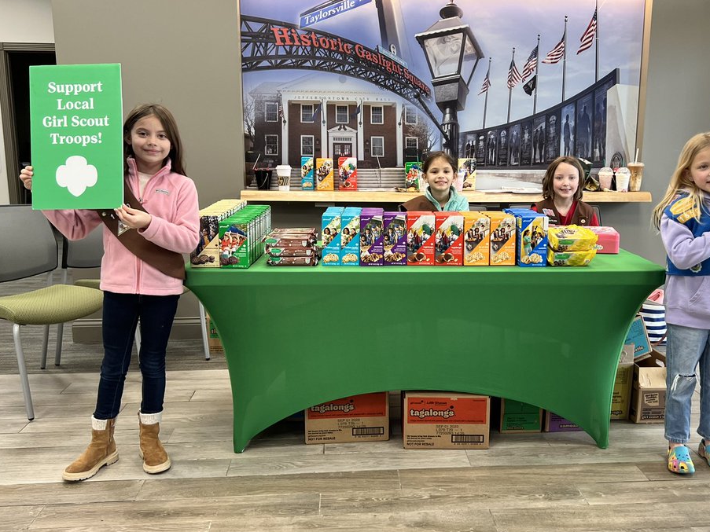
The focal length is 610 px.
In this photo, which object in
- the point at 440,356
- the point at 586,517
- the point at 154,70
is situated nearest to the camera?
the point at 586,517

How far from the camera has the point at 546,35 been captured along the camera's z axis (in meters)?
4.34

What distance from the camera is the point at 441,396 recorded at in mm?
2738

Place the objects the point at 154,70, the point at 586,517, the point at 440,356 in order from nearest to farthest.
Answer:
the point at 586,517, the point at 440,356, the point at 154,70

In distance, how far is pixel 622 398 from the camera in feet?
9.99

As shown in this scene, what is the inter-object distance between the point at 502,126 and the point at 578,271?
232cm

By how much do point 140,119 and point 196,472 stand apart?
4.79 ft

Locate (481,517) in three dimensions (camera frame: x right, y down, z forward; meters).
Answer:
(0.47, 0.93, 2.23)

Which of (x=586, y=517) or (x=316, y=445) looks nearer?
(x=586, y=517)

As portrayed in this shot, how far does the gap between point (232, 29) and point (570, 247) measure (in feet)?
9.50

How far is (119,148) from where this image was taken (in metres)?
2.16

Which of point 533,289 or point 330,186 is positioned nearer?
point 533,289

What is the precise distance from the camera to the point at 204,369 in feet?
12.9

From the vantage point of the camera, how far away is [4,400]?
3468mm

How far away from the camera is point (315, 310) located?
2553 millimetres

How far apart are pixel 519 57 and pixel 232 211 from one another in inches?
106

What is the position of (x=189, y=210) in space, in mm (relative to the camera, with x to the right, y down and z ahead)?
(-647, -216, 2451)

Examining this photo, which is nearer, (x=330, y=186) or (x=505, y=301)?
(x=505, y=301)

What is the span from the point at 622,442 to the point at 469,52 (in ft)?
9.50

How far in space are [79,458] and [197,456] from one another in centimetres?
48

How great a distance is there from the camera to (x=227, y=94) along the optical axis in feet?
14.1

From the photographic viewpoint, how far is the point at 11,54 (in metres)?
8.35

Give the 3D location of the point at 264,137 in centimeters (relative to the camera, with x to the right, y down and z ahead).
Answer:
(-64, -92, 445)
